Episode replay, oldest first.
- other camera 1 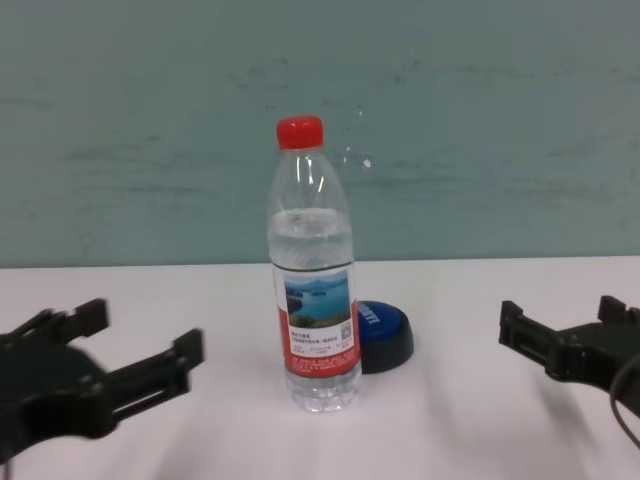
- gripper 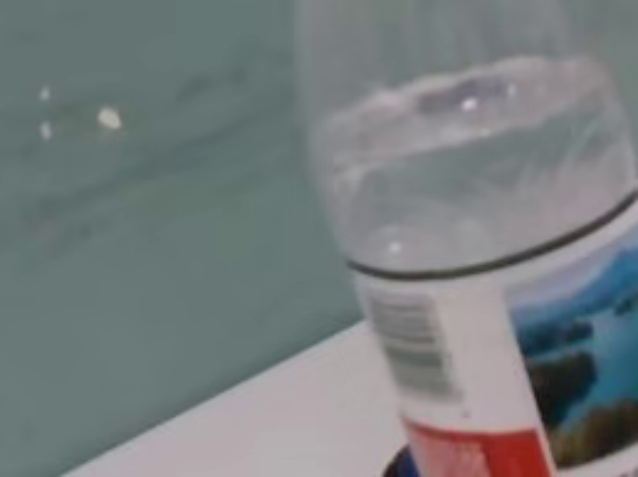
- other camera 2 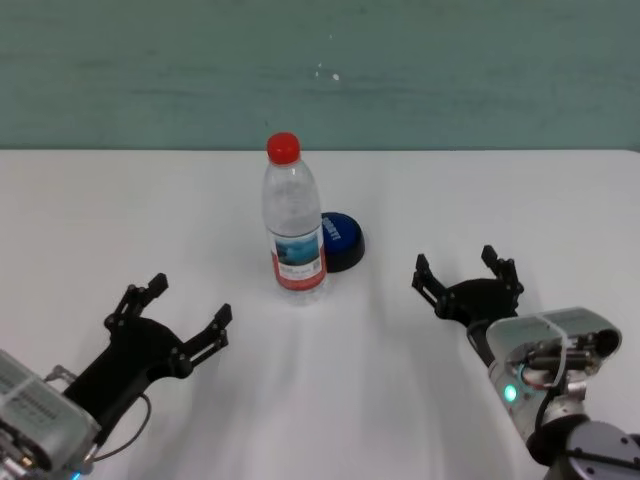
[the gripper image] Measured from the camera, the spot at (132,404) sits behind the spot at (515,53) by 0.30 m.
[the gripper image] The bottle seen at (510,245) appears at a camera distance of 0.29 m.
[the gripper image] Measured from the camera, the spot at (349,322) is 0.64 m away.
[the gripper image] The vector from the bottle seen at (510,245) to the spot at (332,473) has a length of 0.24 m.
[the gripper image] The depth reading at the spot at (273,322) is 0.62 m.
